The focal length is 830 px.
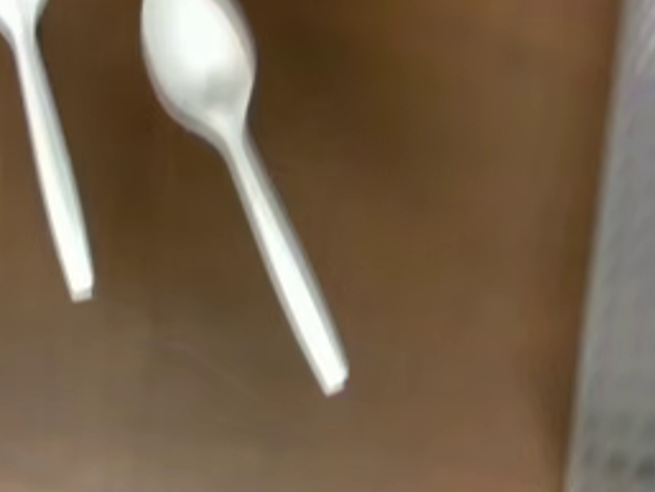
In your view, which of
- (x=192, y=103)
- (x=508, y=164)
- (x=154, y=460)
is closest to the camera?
(x=154, y=460)

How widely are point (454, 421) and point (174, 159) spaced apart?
0.478ft

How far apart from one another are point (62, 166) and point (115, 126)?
0.085 ft

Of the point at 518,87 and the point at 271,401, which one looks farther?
the point at 518,87

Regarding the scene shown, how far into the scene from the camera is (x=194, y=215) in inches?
12.32

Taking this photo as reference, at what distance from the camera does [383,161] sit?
0.331 m

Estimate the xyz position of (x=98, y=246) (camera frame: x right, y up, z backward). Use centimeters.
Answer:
(-8.7, 0.0, -30.4)

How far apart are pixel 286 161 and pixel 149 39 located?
0.071 meters

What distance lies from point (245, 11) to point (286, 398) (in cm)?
15.1

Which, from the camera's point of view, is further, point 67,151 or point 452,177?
point 452,177

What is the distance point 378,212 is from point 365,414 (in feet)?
0.252

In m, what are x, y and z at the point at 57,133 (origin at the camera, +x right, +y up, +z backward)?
(-0.103, 0.043, -0.306)

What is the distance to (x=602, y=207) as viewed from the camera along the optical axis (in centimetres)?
34.4

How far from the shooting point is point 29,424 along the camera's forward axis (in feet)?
0.949

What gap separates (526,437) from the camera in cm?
32.5

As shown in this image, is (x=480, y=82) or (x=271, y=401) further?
(x=480, y=82)

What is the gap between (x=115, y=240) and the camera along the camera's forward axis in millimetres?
306

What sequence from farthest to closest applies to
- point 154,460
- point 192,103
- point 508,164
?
point 508,164, point 192,103, point 154,460

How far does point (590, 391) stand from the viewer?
1.087ft

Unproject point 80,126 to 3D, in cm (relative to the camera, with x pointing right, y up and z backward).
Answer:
(-9.5, 4.6, -30.9)

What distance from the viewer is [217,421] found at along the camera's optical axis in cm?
30.3

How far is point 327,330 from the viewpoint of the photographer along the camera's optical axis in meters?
0.316

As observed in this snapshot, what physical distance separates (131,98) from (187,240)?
59 mm
